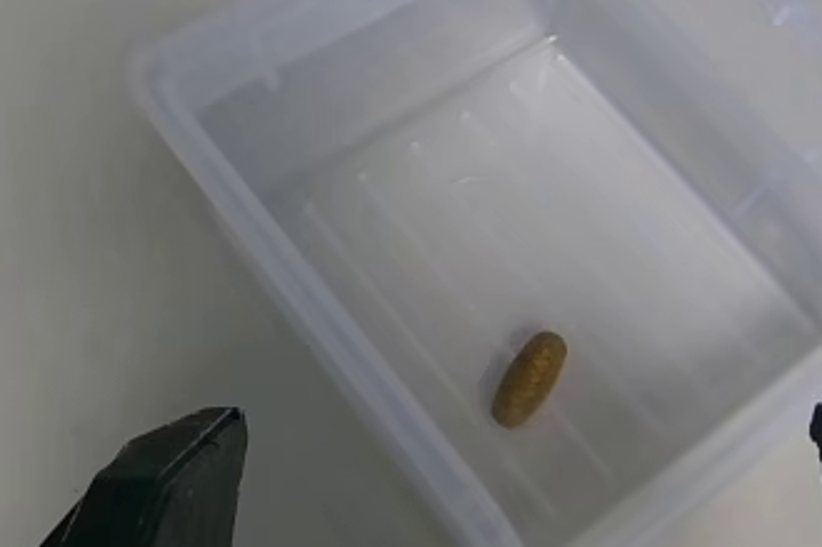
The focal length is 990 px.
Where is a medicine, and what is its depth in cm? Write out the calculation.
Position in the image: (530, 378)
Endpoints: (505, 428), (552, 334)
Size in the image = √((552 − 505)² + (428 − 334)²) = 105 px
Physical size ≈ 2.0 cm
Depth = focal length × physical size / size in the image = 990 × 2.0 / 105 = 18.9 cm
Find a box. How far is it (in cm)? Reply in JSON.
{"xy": [418, 83], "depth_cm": 21.0}
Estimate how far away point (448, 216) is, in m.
0.205
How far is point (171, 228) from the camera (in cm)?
19.3
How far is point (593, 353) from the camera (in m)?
0.196
